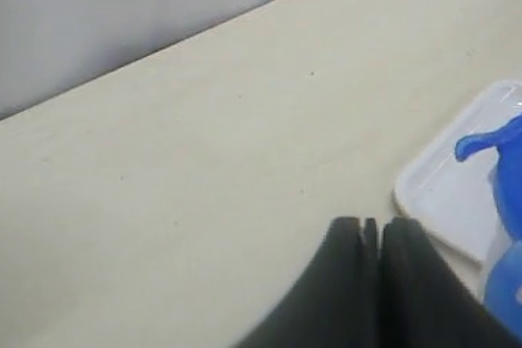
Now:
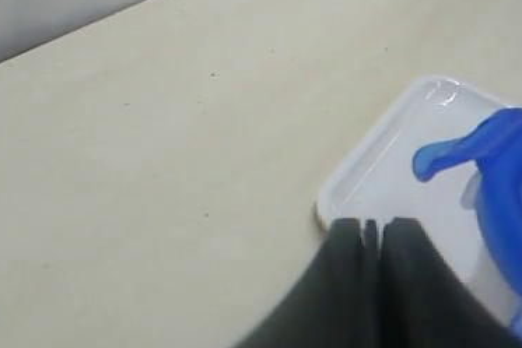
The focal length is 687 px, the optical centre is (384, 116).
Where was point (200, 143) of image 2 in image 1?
[299, 131]
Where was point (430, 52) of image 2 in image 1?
[509, 58]
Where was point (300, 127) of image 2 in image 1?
[384, 122]
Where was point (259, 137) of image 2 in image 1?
[349, 129]
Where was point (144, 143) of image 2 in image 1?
[254, 129]
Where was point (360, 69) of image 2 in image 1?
[442, 72]
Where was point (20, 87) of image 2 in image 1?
[156, 79]
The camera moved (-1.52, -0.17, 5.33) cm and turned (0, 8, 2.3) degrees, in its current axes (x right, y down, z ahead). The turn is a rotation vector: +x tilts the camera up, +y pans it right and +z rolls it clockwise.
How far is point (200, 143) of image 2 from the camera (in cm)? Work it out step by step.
Match in image 1: (299, 131)
Lens distortion: small
Without the rotation = (299, 131) rotated by (0, -8, -2.3) degrees = (200, 137)
Shift in y = 137 - 143 = -6 px, too small to triangulate
Depth ~ 39.9 cm
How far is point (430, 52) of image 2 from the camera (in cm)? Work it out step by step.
Match in image 1: (509, 58)
Lens distortion: small
Without the rotation = (509, 58) rotated by (0, -8, -2.3) degrees = (409, 56)
Shift in x = 409 - 430 = -21 px
Pixels from centre = 409 - 384 = 25 px
Depth = (focal length * move right - pixels from centre * move ahead) / shift = (687 * (-1.52) - 25 * 5.33) / (-21) = (-1044.24 - 133.25) / (-21) = -1177.49 / (-21) = 56.1 cm
